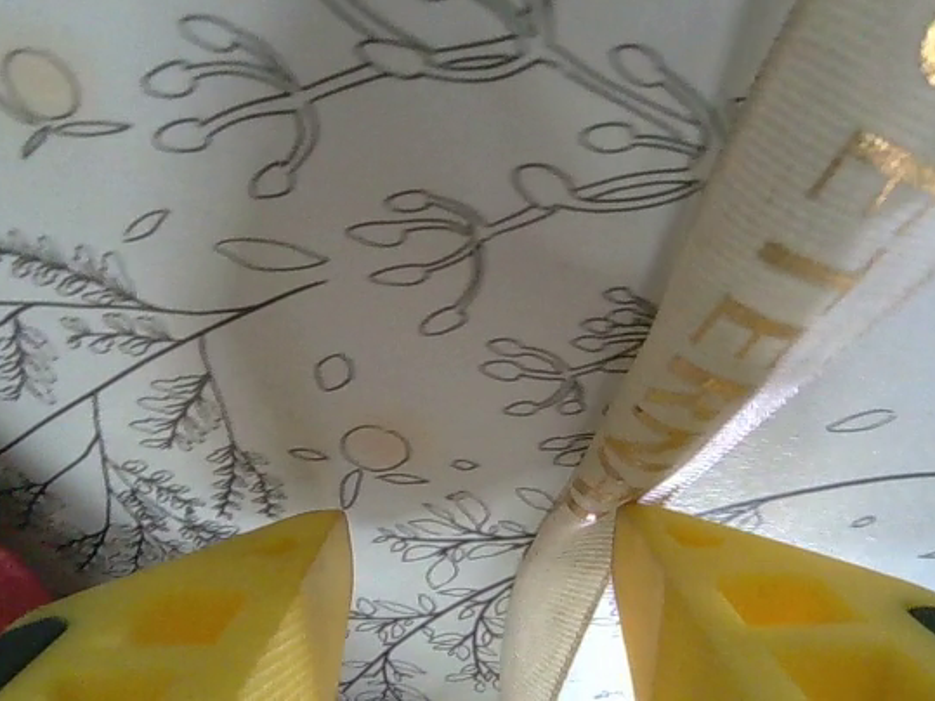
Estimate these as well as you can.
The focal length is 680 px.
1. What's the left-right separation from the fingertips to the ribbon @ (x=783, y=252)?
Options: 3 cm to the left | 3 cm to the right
3 cm to the right
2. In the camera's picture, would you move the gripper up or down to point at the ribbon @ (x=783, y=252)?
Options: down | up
up
